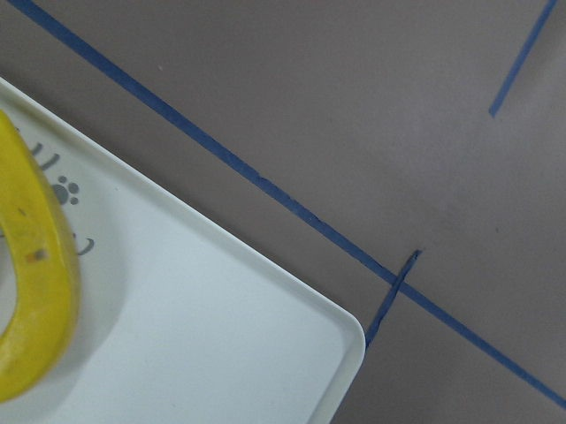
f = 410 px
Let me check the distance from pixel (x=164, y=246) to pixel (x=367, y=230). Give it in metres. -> 0.166
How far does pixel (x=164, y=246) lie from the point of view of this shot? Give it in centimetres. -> 28.0
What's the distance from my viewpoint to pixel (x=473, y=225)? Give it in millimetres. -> 391
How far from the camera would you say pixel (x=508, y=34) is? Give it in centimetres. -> 39.9
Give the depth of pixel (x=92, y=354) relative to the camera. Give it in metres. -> 0.266
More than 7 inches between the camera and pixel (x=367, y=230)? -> Yes.
